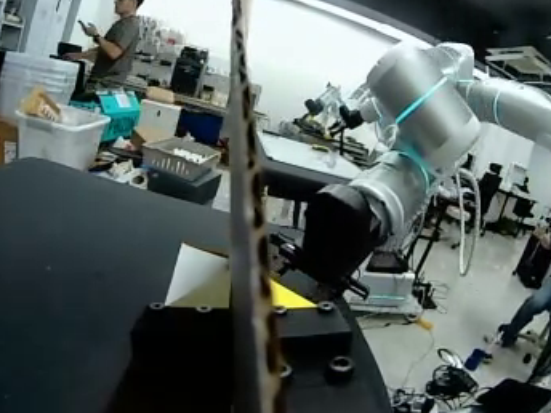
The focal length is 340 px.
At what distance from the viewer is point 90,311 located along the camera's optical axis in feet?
1.002

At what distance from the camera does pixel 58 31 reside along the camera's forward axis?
128.83 inches

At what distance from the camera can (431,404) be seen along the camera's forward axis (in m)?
1.134

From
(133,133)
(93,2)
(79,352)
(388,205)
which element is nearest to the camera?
(79,352)

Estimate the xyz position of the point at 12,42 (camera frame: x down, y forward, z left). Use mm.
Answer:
(-1725, 2581, 2935)

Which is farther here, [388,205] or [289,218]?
[289,218]

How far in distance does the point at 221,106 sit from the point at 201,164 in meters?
3.281

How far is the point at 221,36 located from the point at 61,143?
407.3 centimetres

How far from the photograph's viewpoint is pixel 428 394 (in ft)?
4.218

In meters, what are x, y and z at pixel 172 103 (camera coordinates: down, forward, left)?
(-1.215, 3.749, 1.226)

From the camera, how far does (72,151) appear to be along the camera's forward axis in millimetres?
1098

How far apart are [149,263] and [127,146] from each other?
1239 millimetres

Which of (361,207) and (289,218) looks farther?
(289,218)

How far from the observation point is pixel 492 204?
5.473m

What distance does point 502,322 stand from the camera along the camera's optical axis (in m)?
2.161

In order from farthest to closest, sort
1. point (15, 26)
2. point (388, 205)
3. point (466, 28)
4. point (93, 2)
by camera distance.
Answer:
point (466, 28), point (93, 2), point (15, 26), point (388, 205)

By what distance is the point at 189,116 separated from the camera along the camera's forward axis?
4000 mm

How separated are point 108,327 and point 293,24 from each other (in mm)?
5126

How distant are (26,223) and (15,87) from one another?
5.118ft

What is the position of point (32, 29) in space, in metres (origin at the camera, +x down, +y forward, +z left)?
(-1.909, 2.695, 2.737)

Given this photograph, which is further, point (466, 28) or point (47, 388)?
point (466, 28)

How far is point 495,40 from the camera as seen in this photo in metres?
4.339

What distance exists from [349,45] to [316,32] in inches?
23.04
